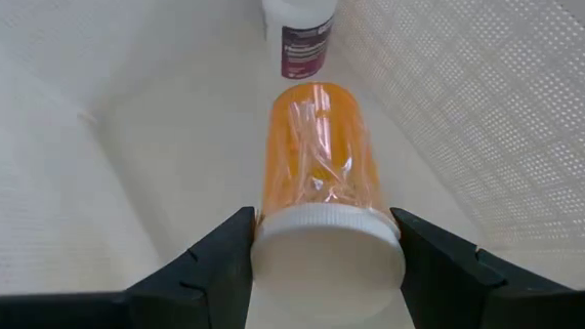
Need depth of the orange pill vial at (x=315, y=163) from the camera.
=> I'd say 9.4 cm.
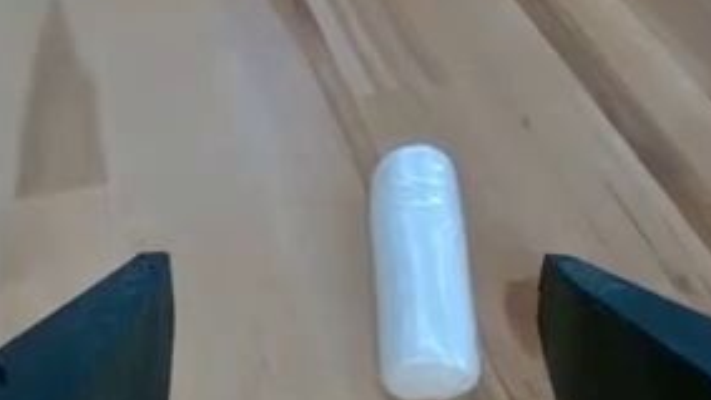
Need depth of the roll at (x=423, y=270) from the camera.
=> I'd say 23.0 cm.
